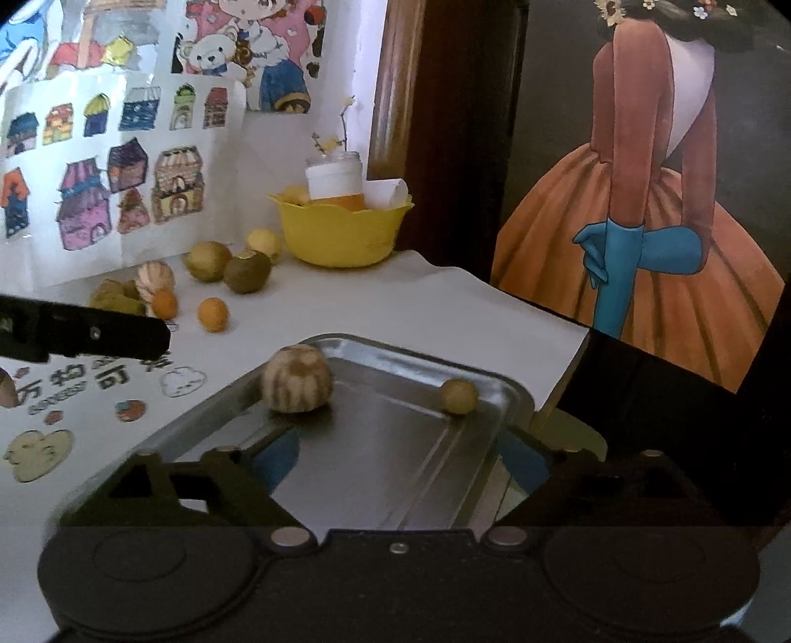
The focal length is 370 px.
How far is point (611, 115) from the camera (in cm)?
49.1
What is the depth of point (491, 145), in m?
0.657
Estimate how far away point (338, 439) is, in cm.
23.7
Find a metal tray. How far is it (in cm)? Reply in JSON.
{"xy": [375, 461], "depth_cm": 22.3}
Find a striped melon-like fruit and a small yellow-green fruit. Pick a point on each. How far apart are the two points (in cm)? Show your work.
Striped melon-like fruit: at (297, 376), depth ≈ 23.8 cm
Small yellow-green fruit: at (458, 396), depth ≈ 25.1 cm
Offset in the image plane ≈ 10.9 cm
Depth offset = 25.1 - 23.8 = 1.3 cm
Total distance = √(offset in the image plane² + depth offset²) = √(10.9² + 1.3²) = 11.0 cm
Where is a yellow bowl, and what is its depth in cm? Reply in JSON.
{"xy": [340, 233], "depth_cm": 46.5}
